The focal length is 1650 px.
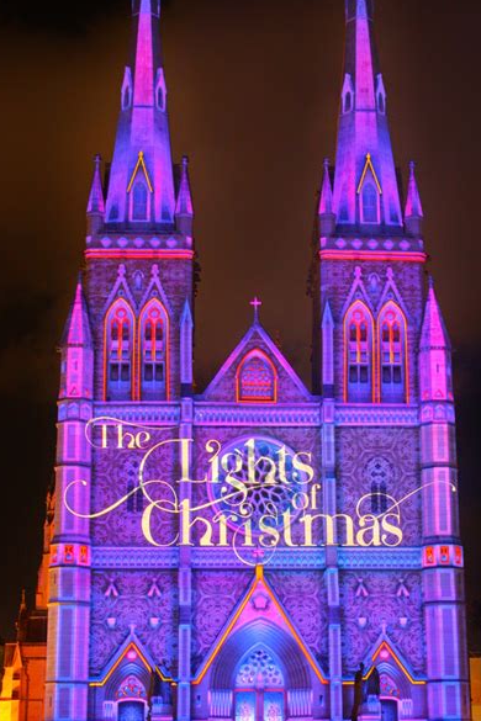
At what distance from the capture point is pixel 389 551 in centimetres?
5978

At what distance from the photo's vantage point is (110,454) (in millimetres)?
60440

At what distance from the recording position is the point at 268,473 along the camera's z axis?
60.6m

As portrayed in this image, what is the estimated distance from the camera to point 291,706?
2301 inches

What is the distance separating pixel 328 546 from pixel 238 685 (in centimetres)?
587

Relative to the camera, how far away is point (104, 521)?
196 ft

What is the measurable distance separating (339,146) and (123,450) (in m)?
15.3

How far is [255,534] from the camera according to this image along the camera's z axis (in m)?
59.8

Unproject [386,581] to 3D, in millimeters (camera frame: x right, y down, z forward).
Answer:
(5284, 7981, 59646)

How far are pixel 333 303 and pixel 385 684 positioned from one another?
1418 centimetres

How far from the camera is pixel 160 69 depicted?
6579 centimetres

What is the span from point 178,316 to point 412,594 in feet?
44.0

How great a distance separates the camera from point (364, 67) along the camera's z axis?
66317 mm

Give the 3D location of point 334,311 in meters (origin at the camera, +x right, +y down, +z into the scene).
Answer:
(3.55, -1.86, 61.97)

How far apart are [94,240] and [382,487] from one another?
561 inches

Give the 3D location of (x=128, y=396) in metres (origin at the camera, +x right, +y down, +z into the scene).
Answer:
(-4.14, 1.33, 61.18)

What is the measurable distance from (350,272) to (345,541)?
10.3 meters

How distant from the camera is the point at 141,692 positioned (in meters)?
58.0
